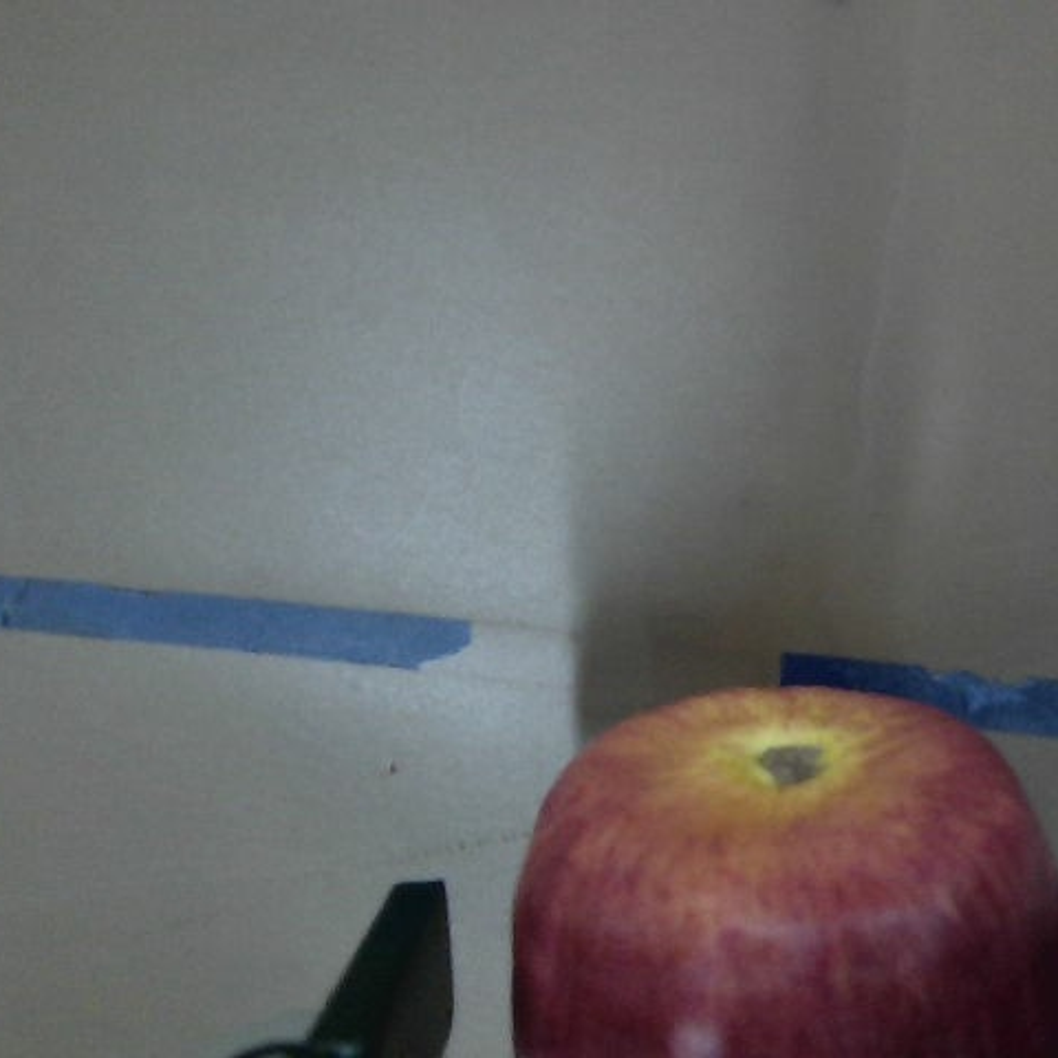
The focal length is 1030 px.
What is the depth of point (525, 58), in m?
0.142
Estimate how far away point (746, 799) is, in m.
0.128
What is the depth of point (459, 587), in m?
0.166
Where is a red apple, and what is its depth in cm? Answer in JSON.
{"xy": [794, 871], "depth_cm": 11.6}
